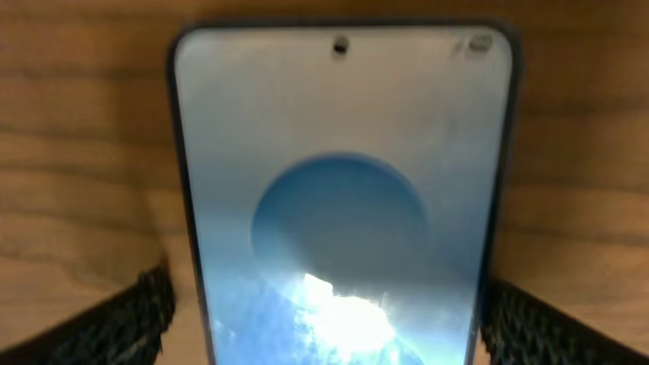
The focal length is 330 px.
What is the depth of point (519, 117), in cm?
8.1
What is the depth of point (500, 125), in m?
0.07
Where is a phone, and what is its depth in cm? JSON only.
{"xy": [343, 116], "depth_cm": 7.3}
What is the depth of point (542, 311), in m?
0.07
